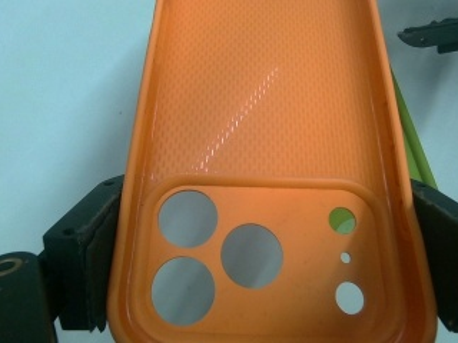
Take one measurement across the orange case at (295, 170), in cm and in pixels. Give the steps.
Physical size ~ 7.4 cm
Edges: (128, 170), (407, 170)
Size in the image = 407 - 128 = 279 px
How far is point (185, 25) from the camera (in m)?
0.112
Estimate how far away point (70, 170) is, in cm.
16.8
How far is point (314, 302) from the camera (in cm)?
7.5
